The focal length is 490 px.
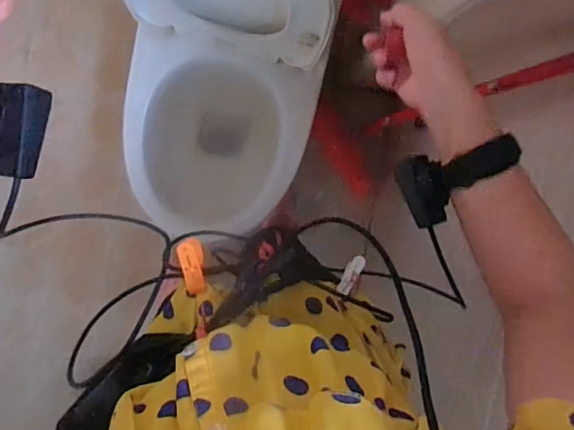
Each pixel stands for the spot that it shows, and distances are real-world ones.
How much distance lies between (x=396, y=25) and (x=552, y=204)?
0.341m

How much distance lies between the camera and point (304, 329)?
1.323ft

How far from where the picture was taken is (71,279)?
4.553ft

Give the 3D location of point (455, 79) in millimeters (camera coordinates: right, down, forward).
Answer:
(152, -122, 428)

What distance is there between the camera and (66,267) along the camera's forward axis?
137.9 centimetres

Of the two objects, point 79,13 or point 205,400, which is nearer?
point 205,400

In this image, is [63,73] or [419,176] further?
[63,73]

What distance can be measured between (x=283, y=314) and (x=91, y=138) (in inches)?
37.79

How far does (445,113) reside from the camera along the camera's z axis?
43.7cm

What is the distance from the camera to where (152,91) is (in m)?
0.981

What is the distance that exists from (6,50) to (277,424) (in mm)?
1302

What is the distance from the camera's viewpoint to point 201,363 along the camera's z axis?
0.377m

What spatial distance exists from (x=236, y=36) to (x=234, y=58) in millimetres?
68

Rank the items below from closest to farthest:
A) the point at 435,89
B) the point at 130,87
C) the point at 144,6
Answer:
the point at 435,89 → the point at 144,6 → the point at 130,87

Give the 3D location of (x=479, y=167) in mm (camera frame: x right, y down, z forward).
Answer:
(171, -43, 426)

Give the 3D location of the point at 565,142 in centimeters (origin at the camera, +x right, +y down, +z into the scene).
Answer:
(34.5, -9.0, 59.0)

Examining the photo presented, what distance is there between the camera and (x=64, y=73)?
1.359 meters

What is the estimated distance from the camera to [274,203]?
1.108 m

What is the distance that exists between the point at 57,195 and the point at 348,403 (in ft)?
3.861

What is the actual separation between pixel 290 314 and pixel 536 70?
1.412ft

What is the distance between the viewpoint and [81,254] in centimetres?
137.8

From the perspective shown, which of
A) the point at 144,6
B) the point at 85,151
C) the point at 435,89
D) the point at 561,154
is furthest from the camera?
the point at 85,151

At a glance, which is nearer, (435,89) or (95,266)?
(435,89)
